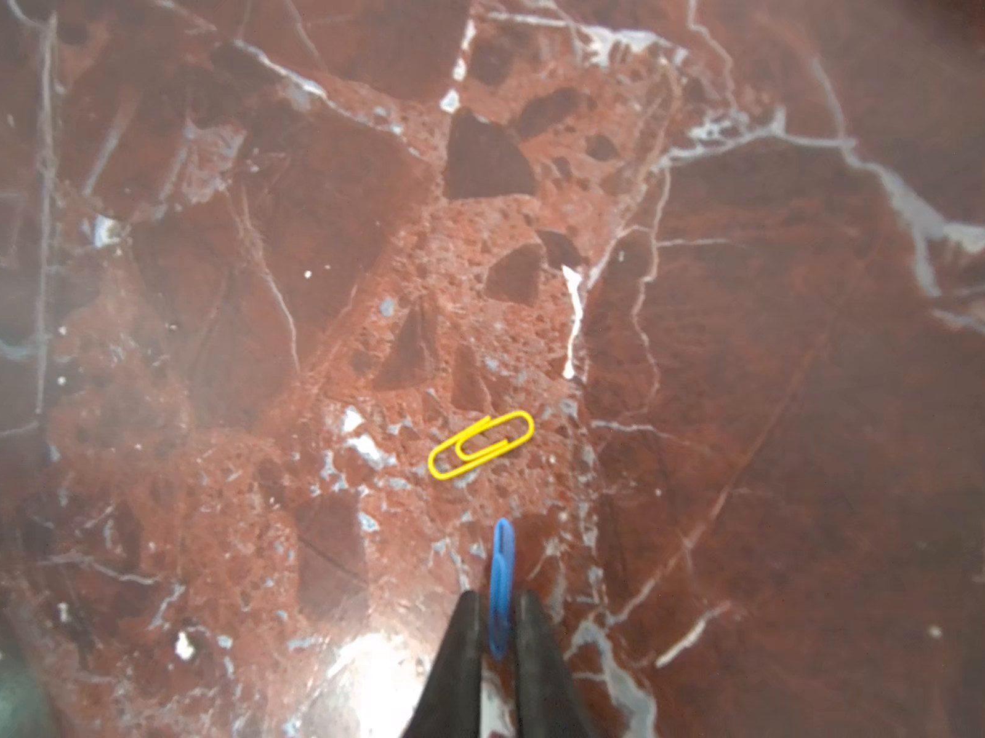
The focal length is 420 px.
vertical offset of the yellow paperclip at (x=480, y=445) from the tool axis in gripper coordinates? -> You'd move 2.5 centimetres up.
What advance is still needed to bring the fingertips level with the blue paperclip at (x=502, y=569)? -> The blue paperclip at (x=502, y=569): 0.7 centimetres.
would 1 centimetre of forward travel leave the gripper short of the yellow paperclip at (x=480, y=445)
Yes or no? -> yes
